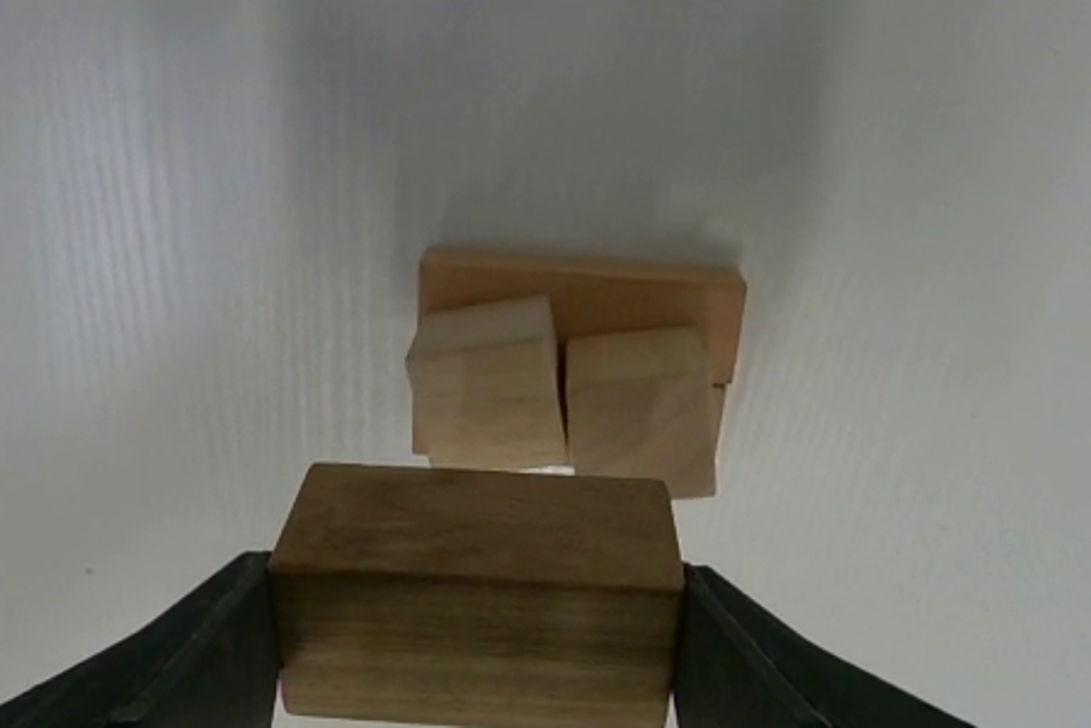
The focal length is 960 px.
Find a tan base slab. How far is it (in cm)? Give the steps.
Pixel: (583, 289)
Edge pixels: (425, 255), (741, 330)
Apparent span = sqrt((741 - 425)**2 + (330 - 255)**2) = 325 px
True span ~ 7.5 cm
Distance from the camera = focal length * true span / apparent span = 960 * 7.5 / 325 = 22.2 cm
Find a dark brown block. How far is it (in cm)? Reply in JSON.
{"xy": [476, 600], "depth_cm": 13.5}
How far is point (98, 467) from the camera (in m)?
0.262
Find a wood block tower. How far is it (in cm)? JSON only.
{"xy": [583, 355], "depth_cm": 21.0}
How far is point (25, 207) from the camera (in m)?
0.231
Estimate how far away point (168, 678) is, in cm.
9.6
